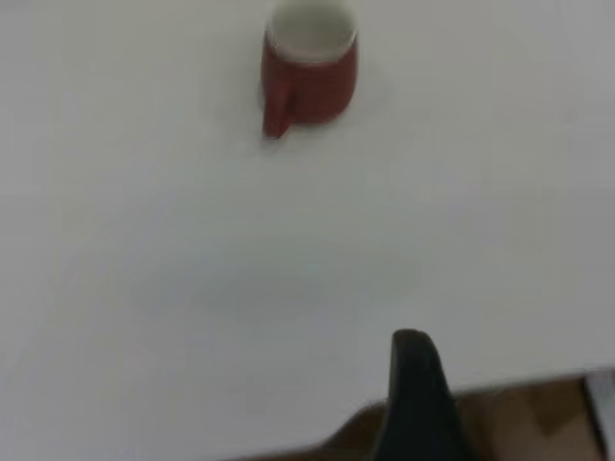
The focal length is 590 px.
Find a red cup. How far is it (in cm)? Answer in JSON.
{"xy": [308, 71], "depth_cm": 51.4}
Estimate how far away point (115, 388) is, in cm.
45.6
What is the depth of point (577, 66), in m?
0.61
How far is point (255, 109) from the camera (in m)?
0.57
